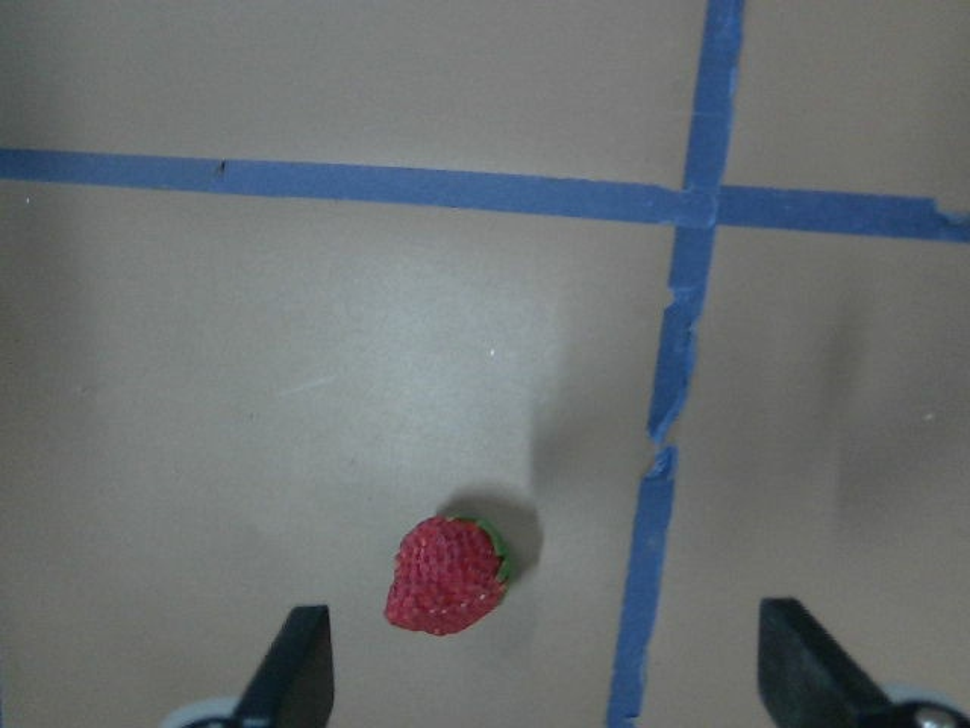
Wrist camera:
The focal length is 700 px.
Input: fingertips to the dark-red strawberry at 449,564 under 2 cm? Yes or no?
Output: No
